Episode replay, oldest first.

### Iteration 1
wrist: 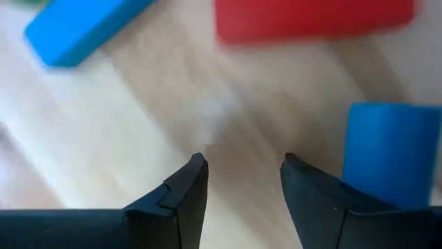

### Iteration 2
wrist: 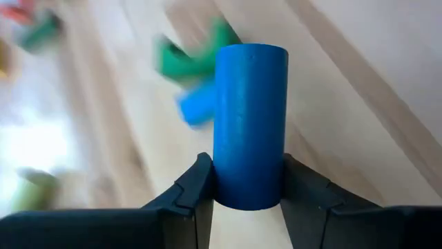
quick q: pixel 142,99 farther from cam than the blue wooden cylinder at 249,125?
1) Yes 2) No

1

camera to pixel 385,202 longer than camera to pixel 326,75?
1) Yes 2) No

2

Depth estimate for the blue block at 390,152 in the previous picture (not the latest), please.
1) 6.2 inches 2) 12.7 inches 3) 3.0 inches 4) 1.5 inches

3

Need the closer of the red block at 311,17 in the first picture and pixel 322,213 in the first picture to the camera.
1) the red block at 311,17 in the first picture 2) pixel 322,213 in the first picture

2

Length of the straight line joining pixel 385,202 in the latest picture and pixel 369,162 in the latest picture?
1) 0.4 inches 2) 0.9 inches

2

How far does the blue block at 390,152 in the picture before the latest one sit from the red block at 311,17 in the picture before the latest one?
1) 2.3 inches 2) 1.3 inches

1

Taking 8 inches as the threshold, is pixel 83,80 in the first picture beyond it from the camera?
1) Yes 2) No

2

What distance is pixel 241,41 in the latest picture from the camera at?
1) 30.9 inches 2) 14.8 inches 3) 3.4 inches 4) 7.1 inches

4

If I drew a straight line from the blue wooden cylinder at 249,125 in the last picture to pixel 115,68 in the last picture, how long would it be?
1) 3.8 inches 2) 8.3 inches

2

